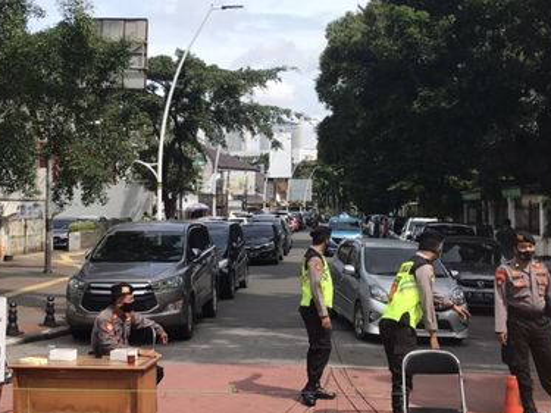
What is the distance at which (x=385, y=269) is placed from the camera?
1418 centimetres

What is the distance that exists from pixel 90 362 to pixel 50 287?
15362mm

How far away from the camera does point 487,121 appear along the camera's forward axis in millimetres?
23694

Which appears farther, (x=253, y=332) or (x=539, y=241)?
(x=539, y=241)

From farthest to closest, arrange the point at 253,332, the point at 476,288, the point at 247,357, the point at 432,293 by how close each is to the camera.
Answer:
the point at 476,288 → the point at 253,332 → the point at 247,357 → the point at 432,293

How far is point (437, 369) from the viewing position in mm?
6655

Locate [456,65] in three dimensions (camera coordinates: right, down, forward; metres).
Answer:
(5.10, -3.99, 24.67)

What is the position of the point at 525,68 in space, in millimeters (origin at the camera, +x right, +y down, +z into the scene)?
(6370, -3528, 22350)

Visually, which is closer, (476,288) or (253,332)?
(253,332)

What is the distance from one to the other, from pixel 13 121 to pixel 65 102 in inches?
49.7

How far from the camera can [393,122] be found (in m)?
27.5

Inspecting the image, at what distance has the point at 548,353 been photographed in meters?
8.35

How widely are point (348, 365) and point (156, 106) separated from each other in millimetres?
31499

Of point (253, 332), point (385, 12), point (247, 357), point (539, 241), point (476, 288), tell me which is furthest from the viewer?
point (539, 241)

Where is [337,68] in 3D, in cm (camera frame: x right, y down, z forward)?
(311, -698, 4391)

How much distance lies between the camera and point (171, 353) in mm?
12256

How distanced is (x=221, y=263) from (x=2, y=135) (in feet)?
17.7

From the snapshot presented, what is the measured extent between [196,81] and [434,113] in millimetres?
18308

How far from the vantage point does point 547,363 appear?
8.35 metres

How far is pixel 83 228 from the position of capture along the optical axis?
138ft

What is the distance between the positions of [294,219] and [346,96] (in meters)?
25.9

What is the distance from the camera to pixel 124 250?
1450 centimetres

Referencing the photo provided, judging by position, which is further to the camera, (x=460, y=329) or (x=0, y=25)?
(x=0, y=25)
